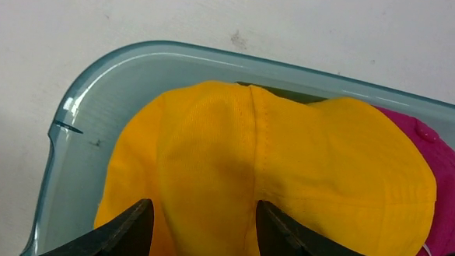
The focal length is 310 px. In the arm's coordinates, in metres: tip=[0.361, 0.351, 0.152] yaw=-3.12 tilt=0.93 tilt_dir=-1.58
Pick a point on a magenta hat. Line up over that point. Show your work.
Magenta hat: at (438, 154)
Where the gripper would land: (198, 201)
Error right in the image ≈ 0.154 m
Error up in the image ≈ 0.027 m
Image right, in the arm's axes = (cos(yaw), sin(yaw)) = (cos(-3.12), sin(-3.12)) = (-1.000, -0.022)
Image up, in the arm's axes = (-sin(yaw), cos(yaw)) = (0.022, -1.000)
Move = error right × image right + error up × image up = 0.154 × (-1.000, -0.022) + 0.027 × (0.022, -1.000) = (-0.153, -0.030) m
Target = tip + move = (0.361, 0.351) + (-0.153, -0.030) = (0.208, 0.321) m
Distance to move = √((-0.153)² + (-0.030)²) = 0.156 m
Already lined up (within 0.02 m)? 0.156 ≥ 0.02, so no
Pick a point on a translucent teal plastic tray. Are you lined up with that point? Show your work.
Translucent teal plastic tray: at (134, 74)
Where the gripper would land: (198, 201)
Error right in the image ≈ -0.045 m
Error up in the image ≈ 0.086 m
Image right, in the arm's axes = (cos(yaw), sin(yaw)) = (cos(-3.12), sin(-3.12)) = (-1.000, -0.022)
Image up, in the arm's axes = (-sin(yaw), cos(yaw)) = (0.022, -1.000)
Move = error right × image right + error up × image up = -0.045 × (-1.000, -0.022) + 0.086 × (0.022, -1.000) = (0.047, -0.085) m
Target = tip + move = (0.361, 0.351) + (0.047, -0.085) = (0.408, 0.266) m
Distance to move = √(0.047² + (-0.085)²) = 0.097 m
Lined up (within 0.02 m)? 0.097 ≥ 0.02, so no
